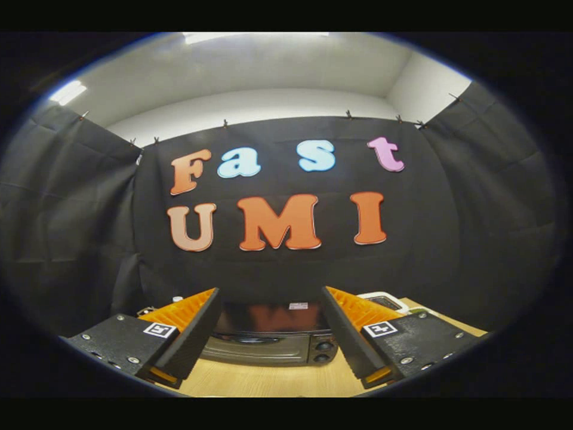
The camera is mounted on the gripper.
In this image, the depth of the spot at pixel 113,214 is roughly 30.0 inches.
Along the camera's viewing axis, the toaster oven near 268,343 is 11.8 inches out.
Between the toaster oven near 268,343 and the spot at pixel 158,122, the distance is 87.0 inches.
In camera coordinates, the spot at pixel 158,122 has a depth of 57.6 inches.
